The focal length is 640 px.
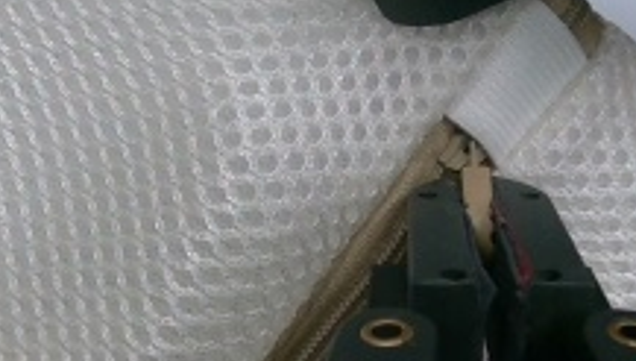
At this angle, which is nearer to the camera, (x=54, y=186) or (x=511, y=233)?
(x=511, y=233)

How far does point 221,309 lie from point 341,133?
41 mm

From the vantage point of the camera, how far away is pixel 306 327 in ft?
0.379

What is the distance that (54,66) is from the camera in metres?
0.136

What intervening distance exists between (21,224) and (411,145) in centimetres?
7.9

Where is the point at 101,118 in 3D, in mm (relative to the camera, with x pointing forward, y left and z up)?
(133, 42, 12)

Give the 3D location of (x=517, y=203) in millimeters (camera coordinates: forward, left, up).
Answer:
(91, -29, -3)

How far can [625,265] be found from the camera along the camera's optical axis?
0.366 feet

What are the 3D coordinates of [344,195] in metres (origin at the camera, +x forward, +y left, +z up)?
(0.120, -0.005, -0.003)

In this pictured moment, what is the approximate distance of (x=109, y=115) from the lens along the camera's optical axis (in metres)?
0.132

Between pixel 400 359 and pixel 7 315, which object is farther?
pixel 7 315

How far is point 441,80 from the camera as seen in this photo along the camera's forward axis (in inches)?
4.86

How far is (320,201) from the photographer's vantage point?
0.124m

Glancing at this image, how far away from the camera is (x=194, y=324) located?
4.83 inches

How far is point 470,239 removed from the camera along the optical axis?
0.277 feet

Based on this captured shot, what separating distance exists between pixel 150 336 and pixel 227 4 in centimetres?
6.3

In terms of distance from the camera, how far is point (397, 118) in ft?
0.399

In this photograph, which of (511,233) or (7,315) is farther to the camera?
(7,315)

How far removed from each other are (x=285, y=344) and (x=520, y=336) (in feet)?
0.179
